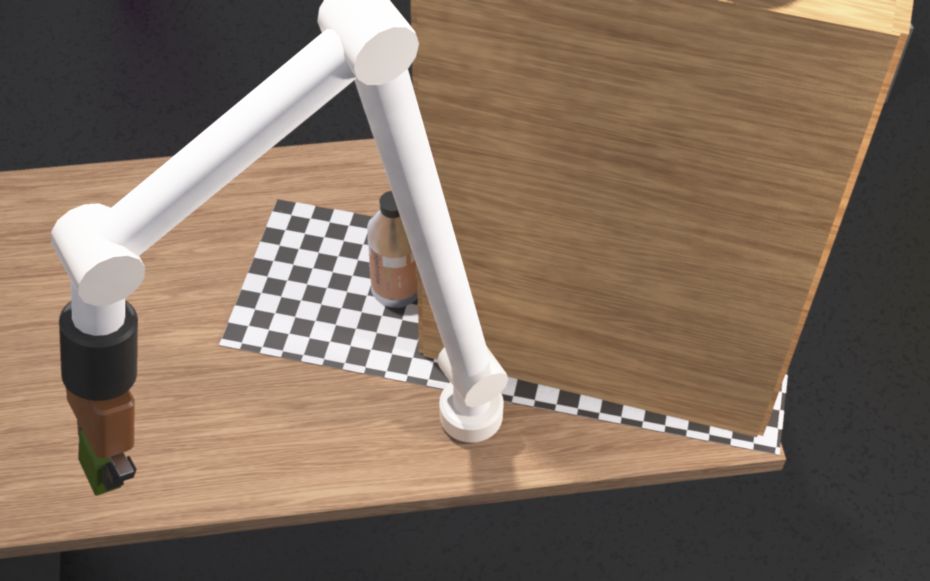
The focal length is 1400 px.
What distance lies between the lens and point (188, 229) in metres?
1.76

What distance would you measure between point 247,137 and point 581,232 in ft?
1.44

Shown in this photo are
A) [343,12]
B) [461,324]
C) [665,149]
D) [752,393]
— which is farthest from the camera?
[752,393]

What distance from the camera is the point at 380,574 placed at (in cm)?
242.7

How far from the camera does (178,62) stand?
317.1 cm

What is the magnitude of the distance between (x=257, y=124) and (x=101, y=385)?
0.27 metres

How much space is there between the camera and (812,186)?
1248mm

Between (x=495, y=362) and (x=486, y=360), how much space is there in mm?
22

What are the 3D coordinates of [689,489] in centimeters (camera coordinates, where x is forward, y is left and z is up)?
(253.5, -40.8, -36.2)

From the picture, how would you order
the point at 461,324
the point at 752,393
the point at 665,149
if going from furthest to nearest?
1. the point at 752,393
2. the point at 461,324
3. the point at 665,149

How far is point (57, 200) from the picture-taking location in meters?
1.78

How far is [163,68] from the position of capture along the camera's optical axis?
3158 millimetres

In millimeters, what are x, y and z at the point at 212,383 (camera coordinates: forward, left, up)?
(1623, 294, -108)

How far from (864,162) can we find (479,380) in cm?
179.4

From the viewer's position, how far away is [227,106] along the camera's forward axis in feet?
10.14

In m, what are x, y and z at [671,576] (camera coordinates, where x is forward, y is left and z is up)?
(2.433, -0.360, -0.498)

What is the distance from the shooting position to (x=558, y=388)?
1.62m

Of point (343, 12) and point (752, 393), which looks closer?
point (343, 12)

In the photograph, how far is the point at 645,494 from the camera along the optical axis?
8.295 feet

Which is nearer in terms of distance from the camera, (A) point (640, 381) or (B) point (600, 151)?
(B) point (600, 151)

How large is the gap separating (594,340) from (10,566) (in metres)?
1.06

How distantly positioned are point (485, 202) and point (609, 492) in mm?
1248

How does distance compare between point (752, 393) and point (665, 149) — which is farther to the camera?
point (752, 393)
